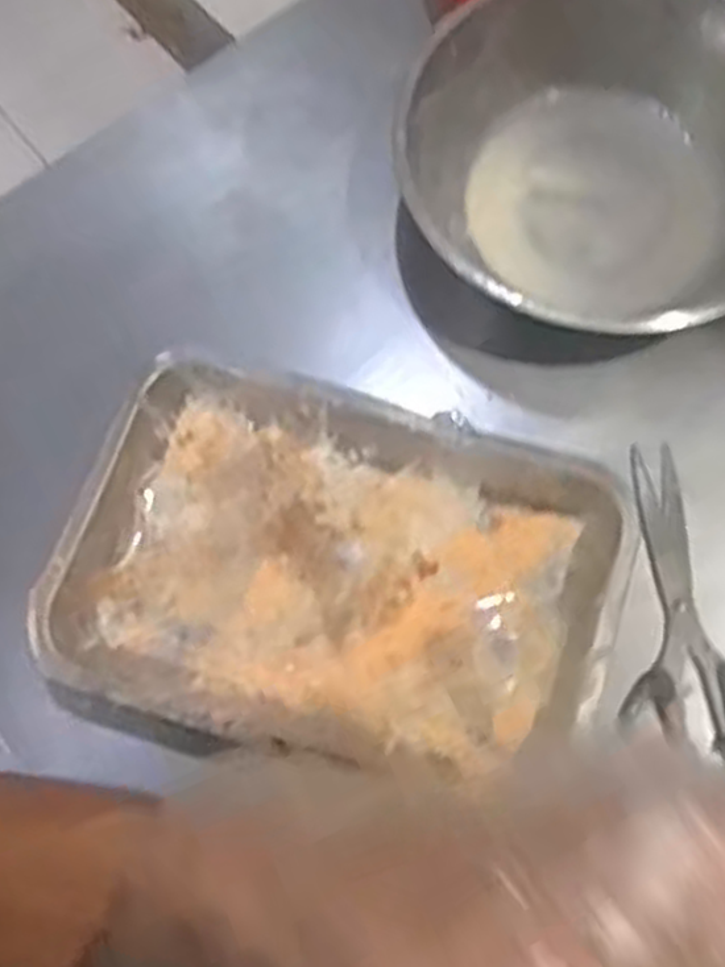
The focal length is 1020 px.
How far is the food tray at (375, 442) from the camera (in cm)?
57.9
